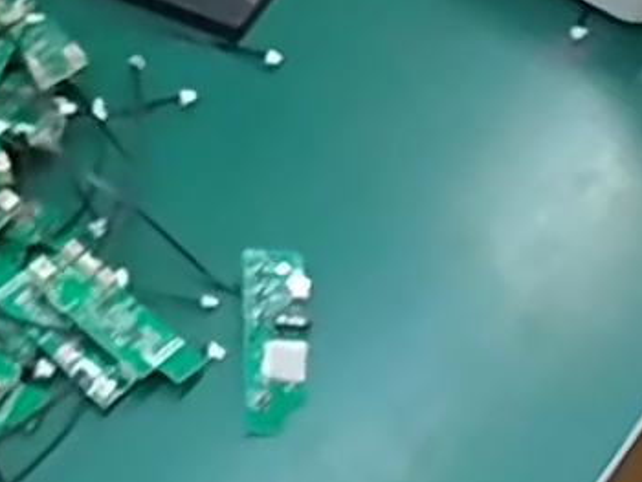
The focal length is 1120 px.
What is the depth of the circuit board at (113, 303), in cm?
40.7
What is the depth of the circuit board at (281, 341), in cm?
40.6
